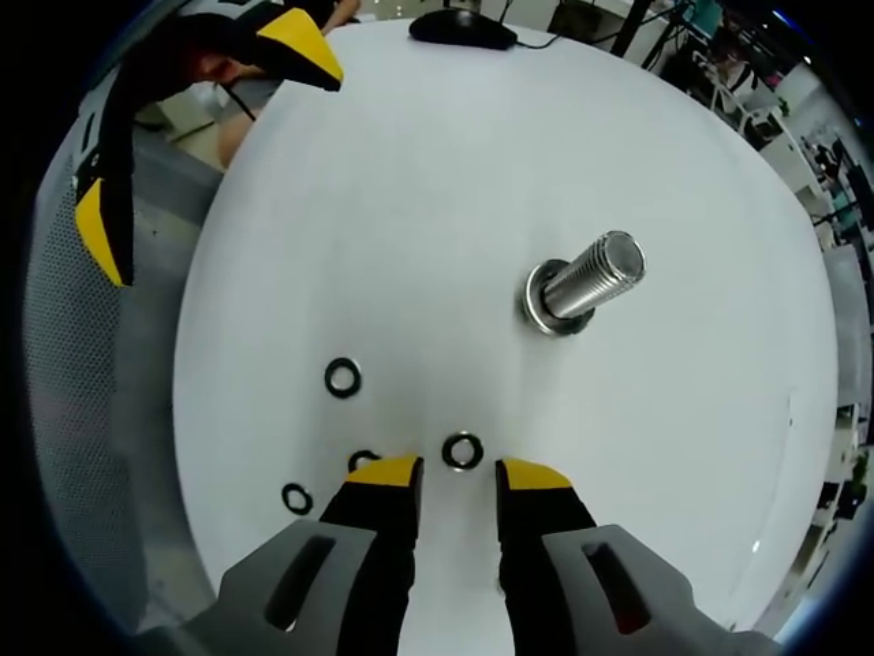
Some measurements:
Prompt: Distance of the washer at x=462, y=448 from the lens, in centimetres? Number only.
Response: 12.7

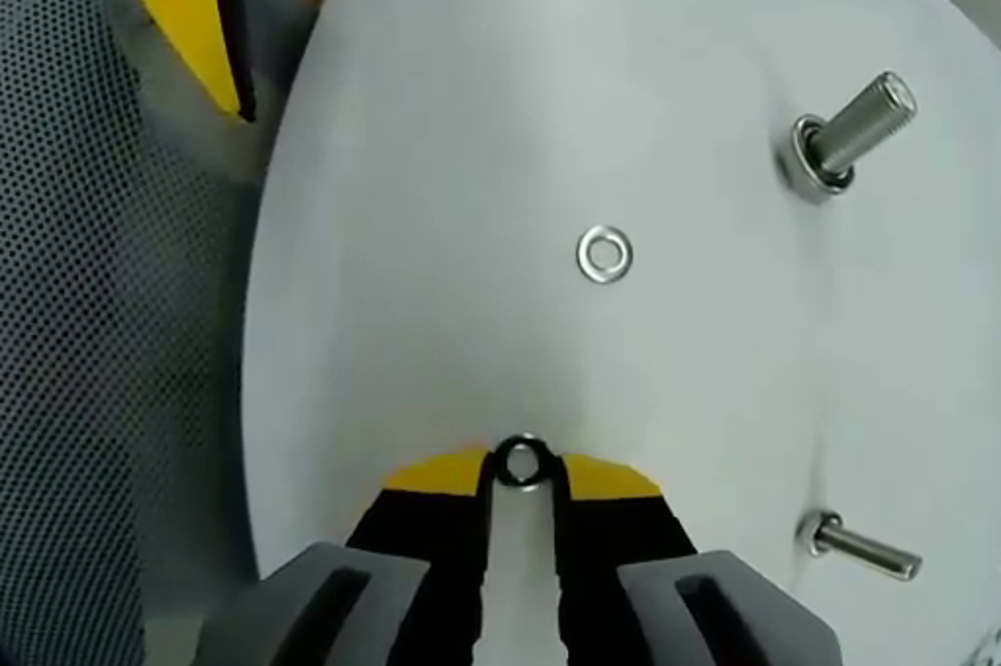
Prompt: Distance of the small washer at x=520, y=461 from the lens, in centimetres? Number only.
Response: 12.1

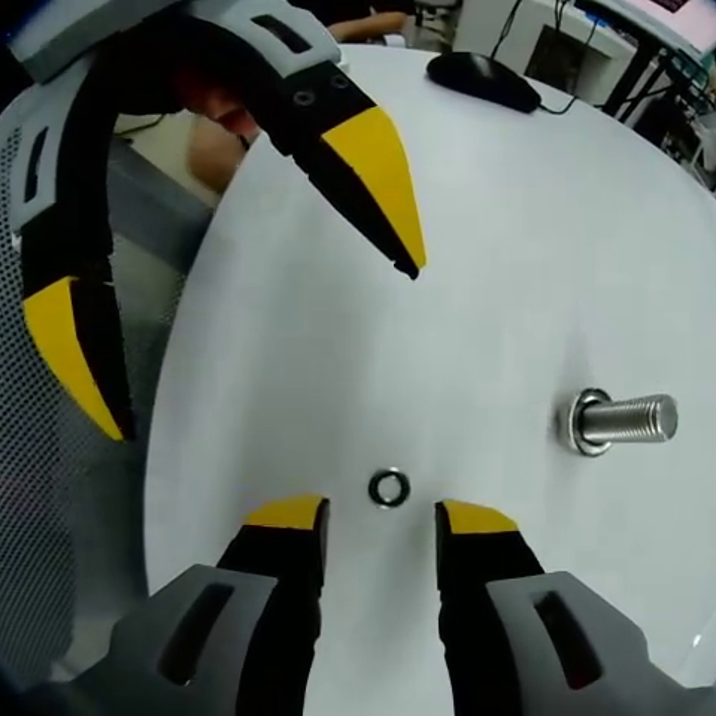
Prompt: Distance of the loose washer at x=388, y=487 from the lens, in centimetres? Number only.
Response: 13.8

